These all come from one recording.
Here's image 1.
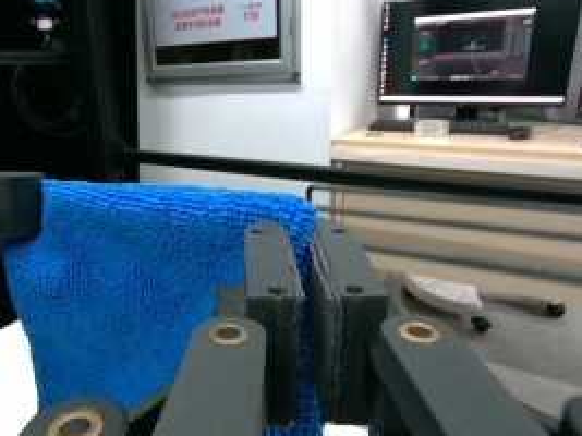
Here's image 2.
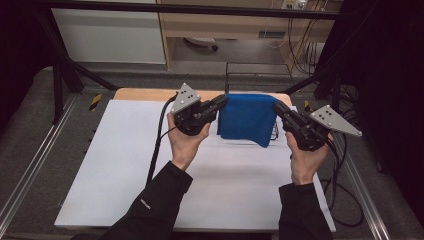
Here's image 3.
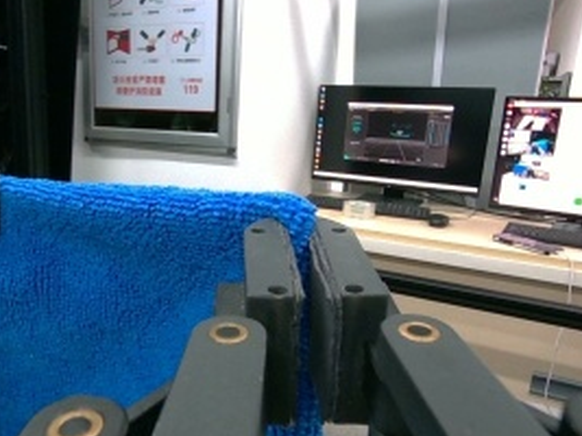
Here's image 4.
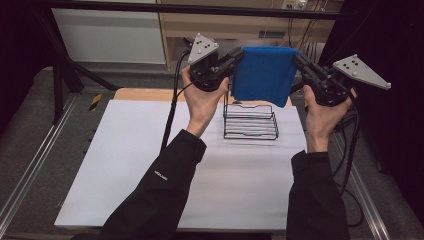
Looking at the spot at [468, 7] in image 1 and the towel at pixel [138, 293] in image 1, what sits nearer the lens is the towel at pixel [138, 293] in image 1.
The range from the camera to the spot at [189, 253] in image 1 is 0.14 meters.
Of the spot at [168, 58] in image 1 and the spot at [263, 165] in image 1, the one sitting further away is the spot at [168, 58] in image 1.
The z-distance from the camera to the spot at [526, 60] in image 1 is 1.57 meters.
